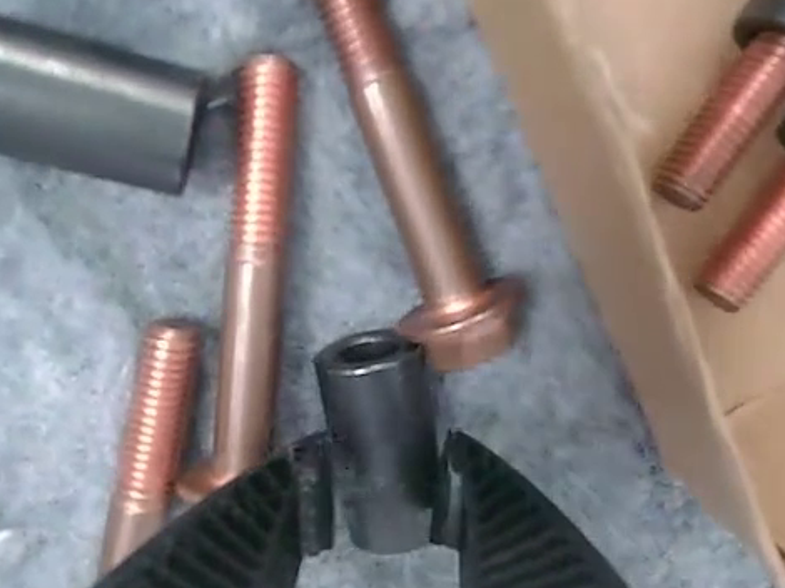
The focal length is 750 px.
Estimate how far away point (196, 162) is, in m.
0.118
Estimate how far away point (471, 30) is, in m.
0.122
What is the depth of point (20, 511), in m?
0.125
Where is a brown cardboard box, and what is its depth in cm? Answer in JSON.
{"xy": [774, 403], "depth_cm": 14.6}
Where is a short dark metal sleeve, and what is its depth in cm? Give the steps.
Pixel: (376, 390)
Opposite edges: (366, 332), (404, 549)
Apparent size = √((404 − 366)² + (549 − 332)²) = 220 px
Real size ≈ 3.6 cm
Distance from the camera = focal length × real size ÷ apparent size = 750 × 3.6 ÷ 220 = 12.3 cm
